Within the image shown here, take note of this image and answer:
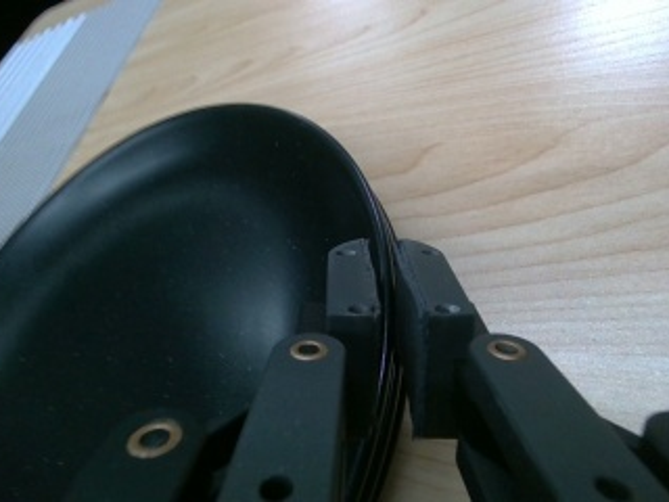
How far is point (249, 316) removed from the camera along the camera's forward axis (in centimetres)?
16.9

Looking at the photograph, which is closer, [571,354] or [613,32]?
[571,354]

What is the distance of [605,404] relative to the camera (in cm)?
11.8

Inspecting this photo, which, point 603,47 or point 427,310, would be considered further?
point 603,47

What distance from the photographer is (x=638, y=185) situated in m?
0.14

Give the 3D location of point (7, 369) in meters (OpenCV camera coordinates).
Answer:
(-0.143, 0.052, 0.200)

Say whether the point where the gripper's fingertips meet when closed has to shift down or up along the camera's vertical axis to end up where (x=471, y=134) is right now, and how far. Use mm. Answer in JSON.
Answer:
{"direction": "up", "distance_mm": 54}

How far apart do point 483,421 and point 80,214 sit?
21.0 cm

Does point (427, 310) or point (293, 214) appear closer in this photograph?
point (427, 310)

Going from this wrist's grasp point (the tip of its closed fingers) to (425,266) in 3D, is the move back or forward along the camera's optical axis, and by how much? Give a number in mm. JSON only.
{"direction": "back", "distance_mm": 23}

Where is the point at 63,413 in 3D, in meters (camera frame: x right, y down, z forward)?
(-0.109, 0.065, 0.184)

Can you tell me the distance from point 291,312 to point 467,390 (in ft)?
0.31

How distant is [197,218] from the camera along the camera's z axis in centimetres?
19.6

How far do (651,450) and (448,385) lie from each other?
0.03 metres

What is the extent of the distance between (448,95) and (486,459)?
168 millimetres

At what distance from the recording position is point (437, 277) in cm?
8.6

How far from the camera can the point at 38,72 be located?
1.638 feet

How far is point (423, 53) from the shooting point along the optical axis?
8.74 inches

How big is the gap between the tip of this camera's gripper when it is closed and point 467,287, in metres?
0.05

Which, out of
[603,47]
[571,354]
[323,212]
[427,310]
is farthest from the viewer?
[603,47]

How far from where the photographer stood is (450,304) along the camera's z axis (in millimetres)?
76

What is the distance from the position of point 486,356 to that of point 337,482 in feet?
0.10

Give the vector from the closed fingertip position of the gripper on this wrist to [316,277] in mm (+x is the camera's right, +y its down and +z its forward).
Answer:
(-17, 2, 42)

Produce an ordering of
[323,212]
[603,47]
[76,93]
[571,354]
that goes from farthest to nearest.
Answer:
[76,93] > [603,47] > [323,212] > [571,354]

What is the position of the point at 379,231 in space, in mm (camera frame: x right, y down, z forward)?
(11, -5, 113)

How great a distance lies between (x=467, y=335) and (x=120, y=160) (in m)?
0.19

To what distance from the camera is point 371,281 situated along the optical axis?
0.284ft
